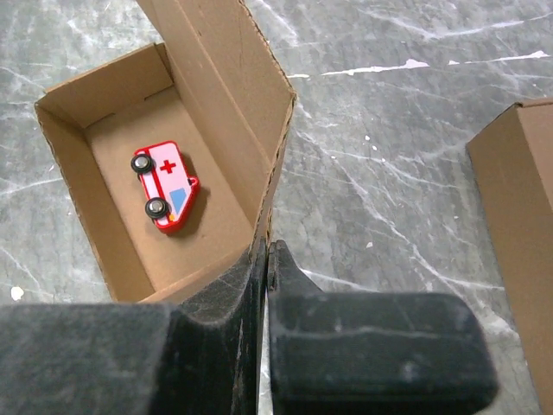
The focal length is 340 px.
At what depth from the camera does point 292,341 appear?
0.031 m

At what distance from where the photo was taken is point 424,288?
25.8cm

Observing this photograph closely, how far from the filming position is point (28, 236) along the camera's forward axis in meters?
0.269

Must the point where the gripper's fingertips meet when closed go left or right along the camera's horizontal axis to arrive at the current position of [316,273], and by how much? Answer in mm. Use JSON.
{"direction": "right", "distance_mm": 29}

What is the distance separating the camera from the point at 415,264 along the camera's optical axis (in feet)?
0.863

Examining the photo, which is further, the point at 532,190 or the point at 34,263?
the point at 34,263

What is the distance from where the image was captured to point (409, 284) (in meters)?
0.259

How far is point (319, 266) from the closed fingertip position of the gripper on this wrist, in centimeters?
12.1

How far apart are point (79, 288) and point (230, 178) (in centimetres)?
14.3

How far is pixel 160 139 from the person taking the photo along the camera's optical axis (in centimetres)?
29.3

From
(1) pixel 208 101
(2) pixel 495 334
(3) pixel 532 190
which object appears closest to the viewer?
(1) pixel 208 101

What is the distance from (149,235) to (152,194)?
0.118 feet

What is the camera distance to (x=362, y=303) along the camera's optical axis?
0.110 ft

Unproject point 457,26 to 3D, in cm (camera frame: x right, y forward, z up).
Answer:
(17.1, 32.9, 17.5)

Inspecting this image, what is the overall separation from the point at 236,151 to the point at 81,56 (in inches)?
9.26

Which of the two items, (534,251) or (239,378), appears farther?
(534,251)

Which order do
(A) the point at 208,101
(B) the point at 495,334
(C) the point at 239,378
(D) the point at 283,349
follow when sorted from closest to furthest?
(D) the point at 283,349 < (C) the point at 239,378 < (A) the point at 208,101 < (B) the point at 495,334

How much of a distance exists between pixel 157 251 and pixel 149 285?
0.027m

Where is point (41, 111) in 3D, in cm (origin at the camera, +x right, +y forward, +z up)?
(-18.0, 24.9, 7.0)

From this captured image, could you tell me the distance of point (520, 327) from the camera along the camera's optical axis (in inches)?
9.66

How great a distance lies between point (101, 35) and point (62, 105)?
0.358 feet

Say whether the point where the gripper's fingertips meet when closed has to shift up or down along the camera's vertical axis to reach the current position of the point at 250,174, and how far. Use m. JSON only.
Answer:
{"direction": "up", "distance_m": 0.034}

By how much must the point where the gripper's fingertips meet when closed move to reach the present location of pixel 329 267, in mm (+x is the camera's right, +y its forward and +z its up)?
(39, 113, -31)

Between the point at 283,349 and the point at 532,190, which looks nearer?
the point at 283,349

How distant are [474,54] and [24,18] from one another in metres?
0.439

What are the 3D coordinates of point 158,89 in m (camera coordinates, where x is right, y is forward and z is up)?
(-0.110, 0.300, 0.103)

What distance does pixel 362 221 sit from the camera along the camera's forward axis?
0.273m
